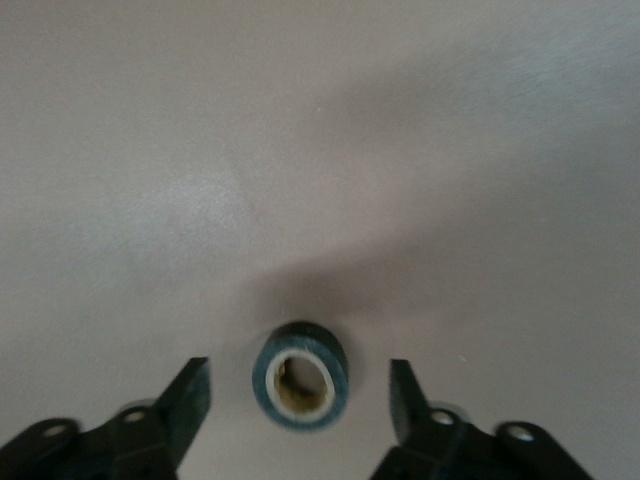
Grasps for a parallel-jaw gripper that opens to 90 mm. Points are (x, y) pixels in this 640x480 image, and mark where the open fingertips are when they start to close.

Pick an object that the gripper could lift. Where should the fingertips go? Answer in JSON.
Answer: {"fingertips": [[236, 359], [368, 382]]}

